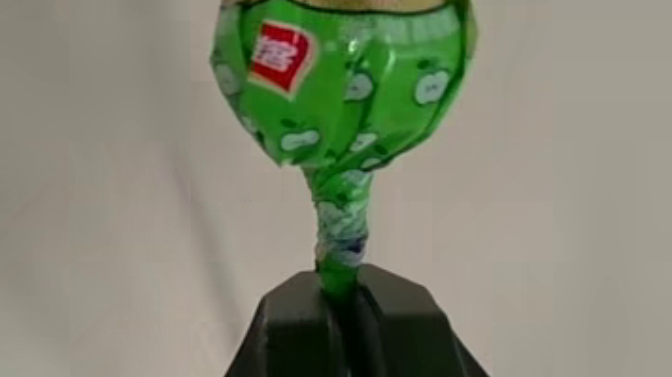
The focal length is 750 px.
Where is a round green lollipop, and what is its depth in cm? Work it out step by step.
Position in the image: (342, 65)
Edges: (219, 13), (430, 135)
Apparent size = sqrt((430 - 219)^2 + (135 - 13)^2) = 244 px
True size ≈ 2.8 cm
Distance = focal length * true size / apparent size = 750 * 2.8 / 244 = 8.6 cm
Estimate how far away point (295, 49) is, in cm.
7.9
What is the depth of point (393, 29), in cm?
8.0
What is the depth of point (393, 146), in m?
0.09
